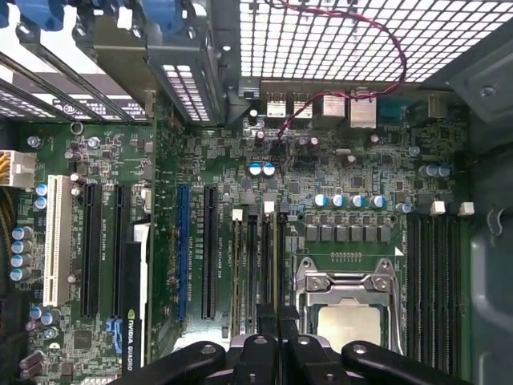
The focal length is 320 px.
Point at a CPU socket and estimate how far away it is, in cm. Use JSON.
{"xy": [346, 315], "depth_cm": 21.6}
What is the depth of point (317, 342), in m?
0.11
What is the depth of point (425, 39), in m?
0.14
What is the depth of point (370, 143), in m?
0.22
